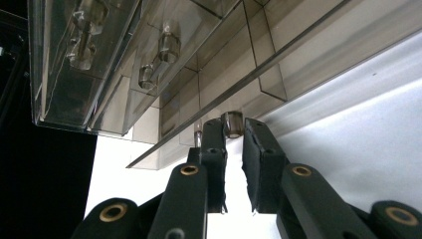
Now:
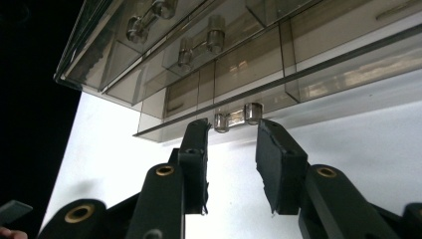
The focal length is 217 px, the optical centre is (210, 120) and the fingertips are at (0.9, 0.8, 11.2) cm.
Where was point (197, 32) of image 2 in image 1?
[153, 44]
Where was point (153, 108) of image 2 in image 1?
[146, 134]
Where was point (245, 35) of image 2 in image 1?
[204, 34]
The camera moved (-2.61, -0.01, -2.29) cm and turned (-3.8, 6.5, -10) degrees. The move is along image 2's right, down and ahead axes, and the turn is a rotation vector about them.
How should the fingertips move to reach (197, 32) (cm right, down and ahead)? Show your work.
Same point in image 1: (153, 44)
Lens distortion: small
Without the rotation = (153, 44) rotated by (3.8, -6.5, 10) degrees = (140, 13)
Disparity in x = 140 - 197 = -57 px
Pixels from centre = 140 - 210 = -70 px
Depth = (focal length · move right - pixels from centre · move ahead) / disparity = (217 · (-2.61) - (-70) · (-2.29)) / (-57) = (-566.37 - 160.3) / (-57) = -726.67 / (-57) = 12.7 cm
Right of the camera = (x - centre x) · depth / focal length = (197 - 210) · 12.7 / 217 = -0.8 cm
Down from the camera = (y - centre y) · depth / focal length = (32 - 120) · 12.7 / 217 = -5.2 cm
Offset = (right, down, depth) - fingertips = (-0.8, -5.2, 12.7) - (0.9, 0.8, 11.2) = (-1.7, -6.0, 1.5) cm
Would closing now pinch that exact spot? no
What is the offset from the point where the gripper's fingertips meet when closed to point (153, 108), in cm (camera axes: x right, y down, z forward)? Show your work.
Same point in image 1: (146, 134)
Lens distortion: small
Without the rotation = (146, 134) rotated by (3.8, -6.5, 10) degrees = (118, 106)
Disparity in x = 118 - 153 = -35 px
Pixels from centre = 118 - 210 = -92 px
Depth = (focal length · move right - pixels from centre · move ahead) / disparity = (217 · (-2.61) - (-92) · (-2.29)) / (-35) = (-566.37 - 210.68) / (-35) = -777.05 / (-35) = 22.2 cm
Right of the camera = (x - centre x) · depth / focal length = (153 - 210) · 22.2 / 217 = -5.8 cm
Down from the camera = (y - centre y) · depth / focal length = (108 - 120) · 22.2 / 217 = -1.2 cm
Offset = (right, down, depth) - fingertips = (-5.8, -1.2, 22.2) - (0.9, 0.8, 11.2) = (-6.7, -2.0, 11.0) cm
Would closing now pinch that exact spot? no
